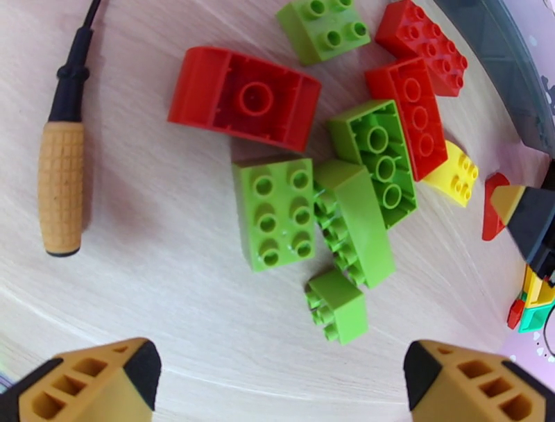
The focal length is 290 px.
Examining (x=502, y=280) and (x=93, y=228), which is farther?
(x=502, y=280)

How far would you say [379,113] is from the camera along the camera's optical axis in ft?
0.430

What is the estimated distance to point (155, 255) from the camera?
0.131 metres

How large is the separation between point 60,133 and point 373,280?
0.524ft

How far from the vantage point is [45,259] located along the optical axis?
108 millimetres

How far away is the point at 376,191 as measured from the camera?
0.144 metres

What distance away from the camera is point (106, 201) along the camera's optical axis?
0.375 feet

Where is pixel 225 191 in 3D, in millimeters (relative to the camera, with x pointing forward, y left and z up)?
(134, 25, 12)

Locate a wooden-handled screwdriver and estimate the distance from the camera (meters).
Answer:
(62, 187), 0.087 meters

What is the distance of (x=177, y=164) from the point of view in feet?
0.400

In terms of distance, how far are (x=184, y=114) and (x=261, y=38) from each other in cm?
5.5

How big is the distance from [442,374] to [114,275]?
14.5 centimetres

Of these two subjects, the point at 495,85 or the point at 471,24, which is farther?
the point at 495,85

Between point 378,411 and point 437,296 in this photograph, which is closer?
point 437,296

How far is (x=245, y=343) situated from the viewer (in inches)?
6.58

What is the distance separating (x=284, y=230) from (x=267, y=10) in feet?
0.349

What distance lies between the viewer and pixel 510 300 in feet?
1.216

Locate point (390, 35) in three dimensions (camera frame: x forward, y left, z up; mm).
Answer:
(123, -59, 97)
